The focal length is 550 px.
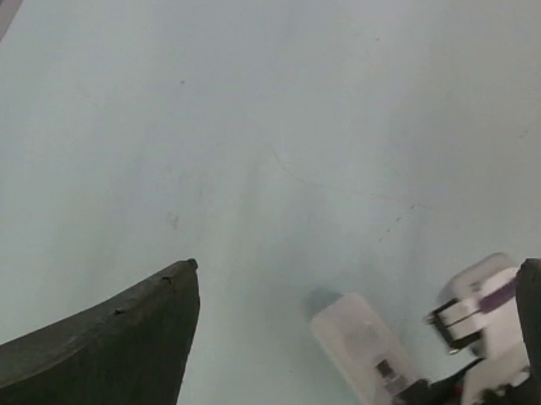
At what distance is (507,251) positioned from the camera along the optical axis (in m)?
0.484

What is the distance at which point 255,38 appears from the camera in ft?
1.710

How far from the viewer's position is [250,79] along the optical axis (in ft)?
1.658

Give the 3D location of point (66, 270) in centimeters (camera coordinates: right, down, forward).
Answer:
(-14.5, 4.9, 42.4)

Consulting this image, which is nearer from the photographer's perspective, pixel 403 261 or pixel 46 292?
pixel 46 292

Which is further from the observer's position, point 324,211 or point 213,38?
point 213,38

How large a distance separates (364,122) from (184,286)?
1.290 ft

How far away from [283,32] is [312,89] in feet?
0.216

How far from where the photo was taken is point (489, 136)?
1.730 feet

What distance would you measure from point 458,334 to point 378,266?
207mm

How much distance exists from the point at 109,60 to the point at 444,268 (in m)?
0.340

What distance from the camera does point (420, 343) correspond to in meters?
0.441

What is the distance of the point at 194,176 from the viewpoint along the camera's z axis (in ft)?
1.523

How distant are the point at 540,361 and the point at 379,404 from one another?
0.306m

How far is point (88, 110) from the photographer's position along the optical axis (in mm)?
471

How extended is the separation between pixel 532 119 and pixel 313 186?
260 mm

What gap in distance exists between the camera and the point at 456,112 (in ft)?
1.740

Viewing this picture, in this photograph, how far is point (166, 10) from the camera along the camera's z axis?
1.695 feet

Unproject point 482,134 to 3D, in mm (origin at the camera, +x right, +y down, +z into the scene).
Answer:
(214, -69, 526)

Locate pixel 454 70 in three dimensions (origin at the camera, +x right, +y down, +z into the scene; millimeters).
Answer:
(192, -139, 548)

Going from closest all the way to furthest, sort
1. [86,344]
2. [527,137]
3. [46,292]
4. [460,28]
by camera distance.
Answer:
[86,344], [46,292], [527,137], [460,28]

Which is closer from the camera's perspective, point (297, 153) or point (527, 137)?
point (297, 153)

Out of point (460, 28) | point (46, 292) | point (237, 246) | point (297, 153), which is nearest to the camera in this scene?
point (46, 292)
